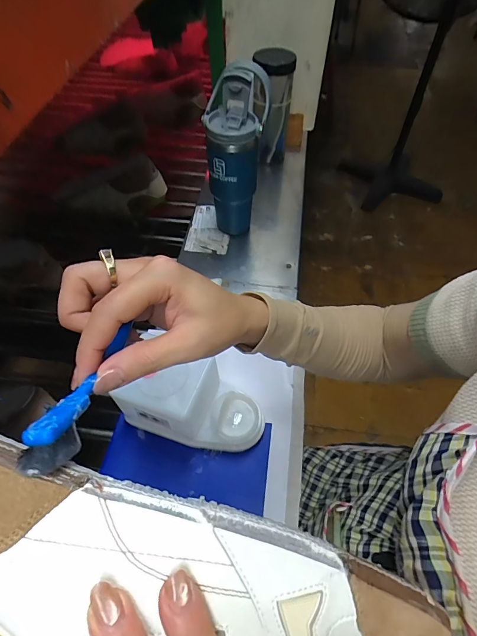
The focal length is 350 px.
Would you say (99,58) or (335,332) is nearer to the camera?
(335,332)

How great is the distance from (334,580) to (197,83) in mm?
1216

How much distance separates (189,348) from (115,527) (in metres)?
0.099

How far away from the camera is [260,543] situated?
144 mm

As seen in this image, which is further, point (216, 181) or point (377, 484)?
point (216, 181)

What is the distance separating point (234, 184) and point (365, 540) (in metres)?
0.569

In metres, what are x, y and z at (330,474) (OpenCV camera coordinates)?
(0.132, 0.226, 0.496)

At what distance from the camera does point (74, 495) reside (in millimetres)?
146

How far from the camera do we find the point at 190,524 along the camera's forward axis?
0.147 m

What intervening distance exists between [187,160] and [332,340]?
2.909ft

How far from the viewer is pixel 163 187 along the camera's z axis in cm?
81.0

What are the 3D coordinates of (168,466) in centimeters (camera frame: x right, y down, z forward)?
(-9.3, 20.0, 46.5)

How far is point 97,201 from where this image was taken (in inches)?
31.74

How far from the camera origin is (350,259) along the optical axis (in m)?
1.874

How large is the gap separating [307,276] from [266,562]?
1.738 m

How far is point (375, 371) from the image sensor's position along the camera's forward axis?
0.371m

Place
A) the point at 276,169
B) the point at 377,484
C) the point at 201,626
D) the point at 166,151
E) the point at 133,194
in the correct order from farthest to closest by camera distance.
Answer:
the point at 166,151 > the point at 276,169 > the point at 133,194 > the point at 377,484 > the point at 201,626

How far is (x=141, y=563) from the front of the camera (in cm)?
13.7

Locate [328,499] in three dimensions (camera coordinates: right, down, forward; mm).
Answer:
(125, 252, 478)

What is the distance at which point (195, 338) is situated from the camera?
0.698 feet

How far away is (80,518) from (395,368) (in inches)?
12.61

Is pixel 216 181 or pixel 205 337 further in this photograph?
pixel 216 181

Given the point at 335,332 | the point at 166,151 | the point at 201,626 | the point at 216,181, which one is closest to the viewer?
the point at 201,626
